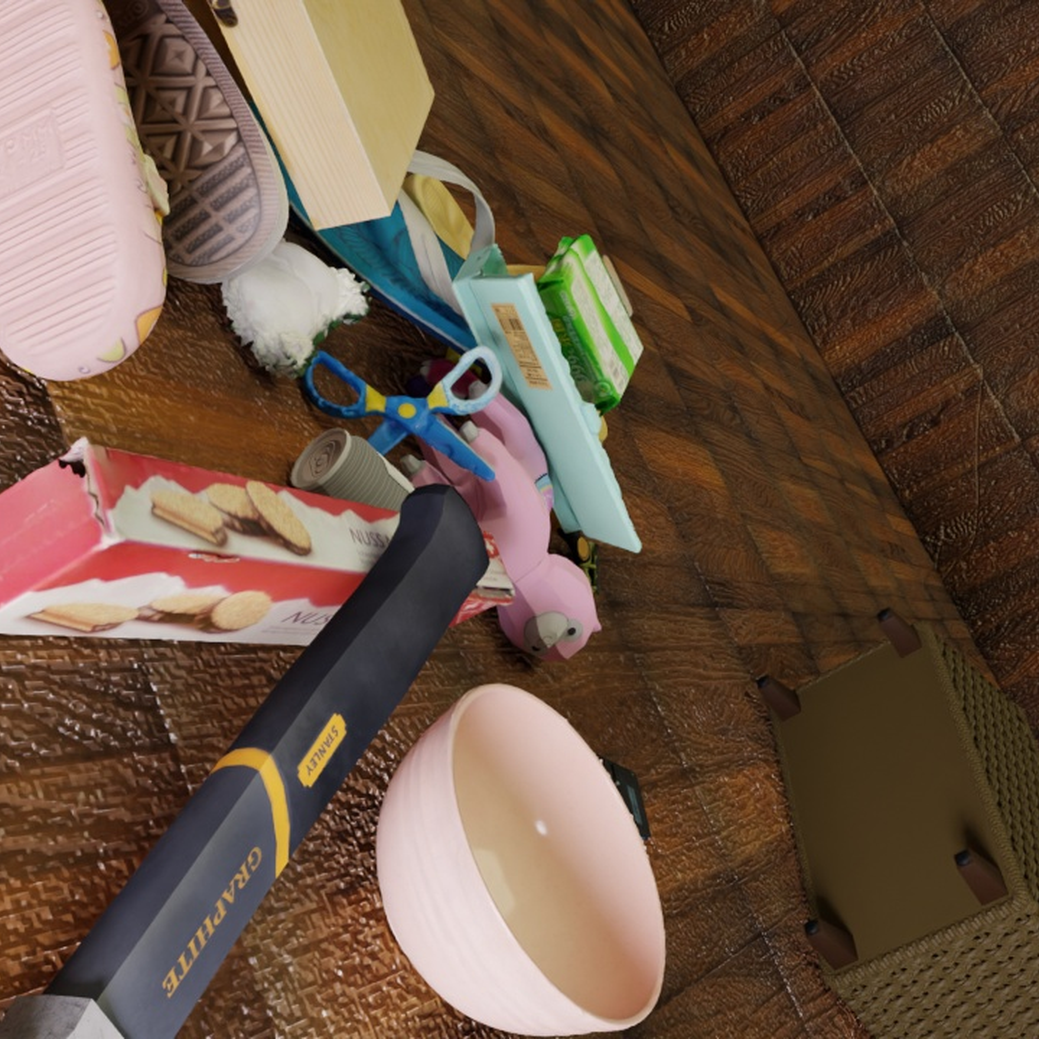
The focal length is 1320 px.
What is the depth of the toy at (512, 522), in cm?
79.0
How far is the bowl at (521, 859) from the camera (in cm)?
56.9
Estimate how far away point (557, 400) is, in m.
0.799
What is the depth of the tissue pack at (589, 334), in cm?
96.2
